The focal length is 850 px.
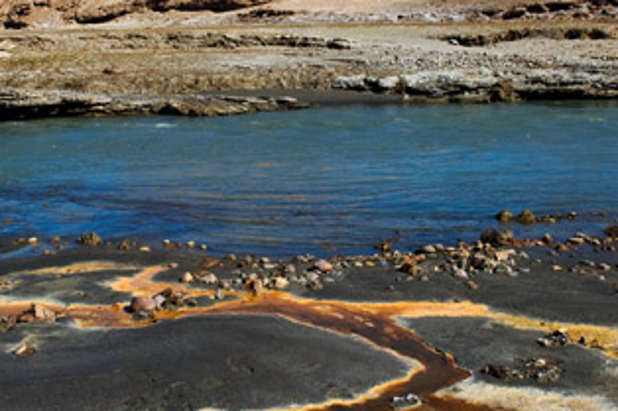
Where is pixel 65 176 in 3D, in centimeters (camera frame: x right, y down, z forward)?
(-405, -47, 1382)

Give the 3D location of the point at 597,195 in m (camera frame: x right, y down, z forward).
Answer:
(3.89, -0.19, 12.38)

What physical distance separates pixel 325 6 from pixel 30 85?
1920 inches

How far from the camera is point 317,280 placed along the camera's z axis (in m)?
7.88

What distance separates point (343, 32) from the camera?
138 ft

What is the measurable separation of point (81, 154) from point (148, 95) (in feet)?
27.7

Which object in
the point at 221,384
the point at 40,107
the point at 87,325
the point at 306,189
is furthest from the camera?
the point at 40,107

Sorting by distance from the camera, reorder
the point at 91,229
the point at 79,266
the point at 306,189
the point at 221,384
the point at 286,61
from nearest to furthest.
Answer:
the point at 221,384, the point at 79,266, the point at 91,229, the point at 306,189, the point at 286,61

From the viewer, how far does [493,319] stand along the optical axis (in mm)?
6977

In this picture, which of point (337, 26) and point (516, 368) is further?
point (337, 26)

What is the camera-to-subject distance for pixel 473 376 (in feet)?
19.2

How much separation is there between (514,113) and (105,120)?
10570 mm

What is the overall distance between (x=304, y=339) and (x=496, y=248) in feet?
11.6

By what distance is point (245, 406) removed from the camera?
17.2 ft

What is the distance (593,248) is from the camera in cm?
930

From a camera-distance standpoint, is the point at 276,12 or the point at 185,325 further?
the point at 276,12

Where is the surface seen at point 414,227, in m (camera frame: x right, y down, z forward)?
(1.21, 0.23, 10.44)

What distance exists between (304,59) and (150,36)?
11.2 m

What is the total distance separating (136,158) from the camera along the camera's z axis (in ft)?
50.8

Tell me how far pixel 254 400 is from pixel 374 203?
21.9 ft

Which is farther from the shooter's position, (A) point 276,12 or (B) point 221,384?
(A) point 276,12

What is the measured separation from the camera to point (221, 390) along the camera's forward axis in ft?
17.7

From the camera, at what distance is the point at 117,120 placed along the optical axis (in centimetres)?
2082
